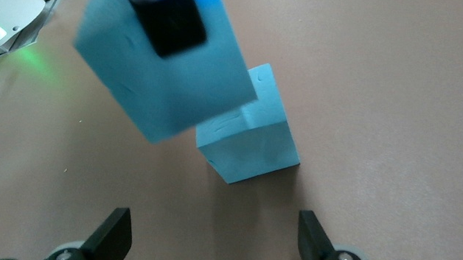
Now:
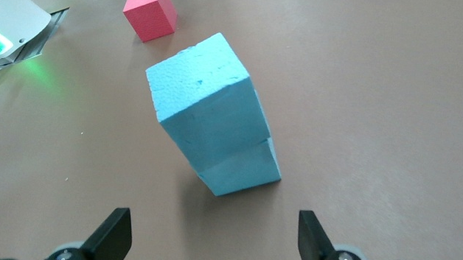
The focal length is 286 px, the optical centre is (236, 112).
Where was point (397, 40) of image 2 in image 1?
[422, 7]
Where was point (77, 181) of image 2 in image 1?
[77, 172]
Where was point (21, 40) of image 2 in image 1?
[14, 28]
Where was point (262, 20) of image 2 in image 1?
out of view
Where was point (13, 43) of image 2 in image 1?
[7, 32]
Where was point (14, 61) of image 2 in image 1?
[9, 50]
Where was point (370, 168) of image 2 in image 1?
[402, 147]
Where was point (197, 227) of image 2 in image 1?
[209, 218]
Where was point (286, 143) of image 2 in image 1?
[303, 124]
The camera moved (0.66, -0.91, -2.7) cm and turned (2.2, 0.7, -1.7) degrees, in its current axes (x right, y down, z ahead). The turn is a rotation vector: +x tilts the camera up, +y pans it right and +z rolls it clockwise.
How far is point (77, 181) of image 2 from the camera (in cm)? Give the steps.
Match in image 1: (77, 172)
Lens distortion: small
Without the rotation = (77, 172) rotated by (-2.2, -0.7, 1.7) degrees = (69, 179)
Disparity in x = 69 - 77 = -8 px, too small to triangulate
Depth ~ 31.6 cm
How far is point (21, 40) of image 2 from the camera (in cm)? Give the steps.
Match in image 1: (14, 28)
Lens distortion: small
Without the rotation = (14, 28) rotated by (-2.2, -0.7, 1.7) degrees = (13, 33)
Disparity in x = 13 - 21 = -8 px, too small to triangulate
Depth ~ 58.4 cm
